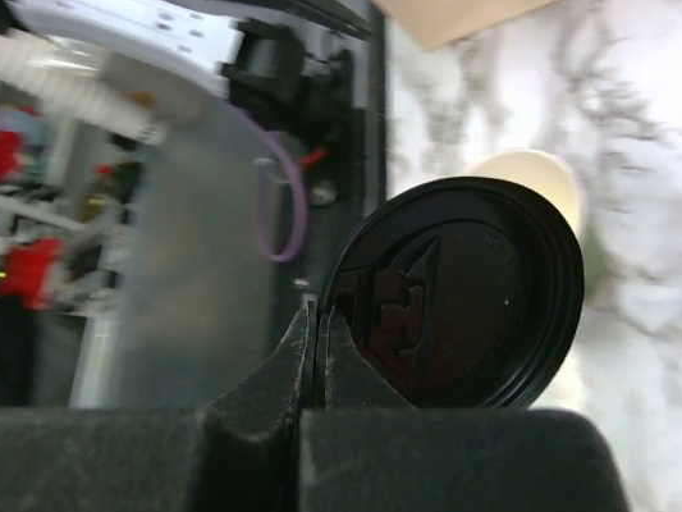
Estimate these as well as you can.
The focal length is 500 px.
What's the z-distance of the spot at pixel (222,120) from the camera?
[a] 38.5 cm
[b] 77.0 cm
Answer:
[b] 77.0 cm
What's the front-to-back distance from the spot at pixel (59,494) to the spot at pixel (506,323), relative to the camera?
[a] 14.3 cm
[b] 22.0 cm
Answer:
[a] 14.3 cm
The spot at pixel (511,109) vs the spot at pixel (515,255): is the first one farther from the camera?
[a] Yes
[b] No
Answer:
[a] Yes
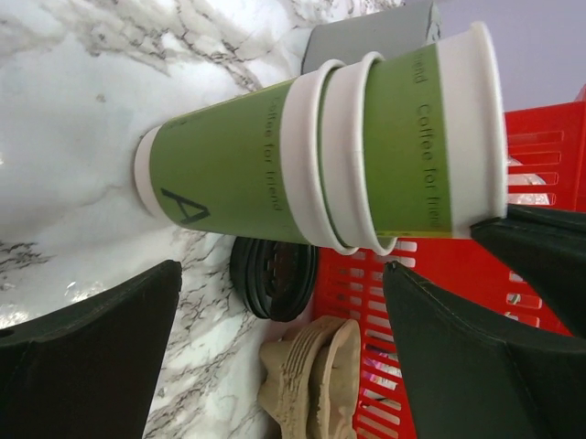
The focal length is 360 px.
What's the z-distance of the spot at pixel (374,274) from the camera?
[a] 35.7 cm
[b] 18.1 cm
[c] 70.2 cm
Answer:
[a] 35.7 cm
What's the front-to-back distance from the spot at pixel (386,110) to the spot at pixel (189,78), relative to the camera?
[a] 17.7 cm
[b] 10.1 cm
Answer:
[b] 10.1 cm
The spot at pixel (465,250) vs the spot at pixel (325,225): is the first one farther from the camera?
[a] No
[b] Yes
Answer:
[b] Yes
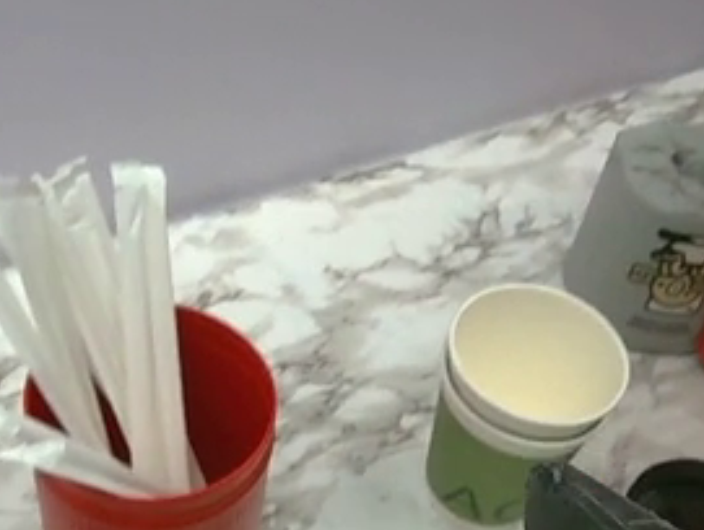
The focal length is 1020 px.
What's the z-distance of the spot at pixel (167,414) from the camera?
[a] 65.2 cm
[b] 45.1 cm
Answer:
[b] 45.1 cm
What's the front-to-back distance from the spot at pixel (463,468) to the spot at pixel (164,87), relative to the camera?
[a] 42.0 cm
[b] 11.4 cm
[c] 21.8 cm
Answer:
[b] 11.4 cm
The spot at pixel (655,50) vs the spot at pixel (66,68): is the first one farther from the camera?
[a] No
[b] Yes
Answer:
[b] Yes
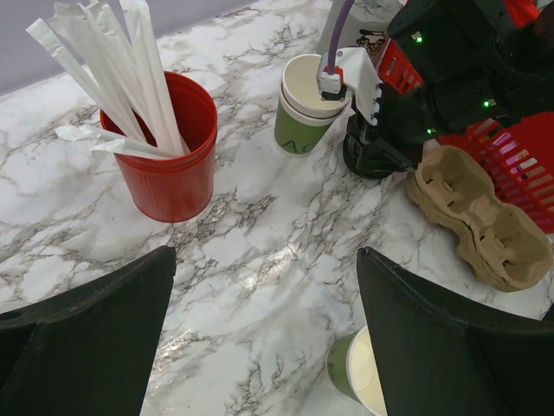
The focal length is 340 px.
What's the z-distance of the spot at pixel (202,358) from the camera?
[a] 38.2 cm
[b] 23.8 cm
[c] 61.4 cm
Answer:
[a] 38.2 cm
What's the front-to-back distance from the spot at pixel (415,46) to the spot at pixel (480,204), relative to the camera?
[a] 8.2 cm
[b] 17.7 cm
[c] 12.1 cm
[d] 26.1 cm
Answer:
[b] 17.7 cm
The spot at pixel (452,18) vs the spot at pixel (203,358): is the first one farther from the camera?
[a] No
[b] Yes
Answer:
[a] No
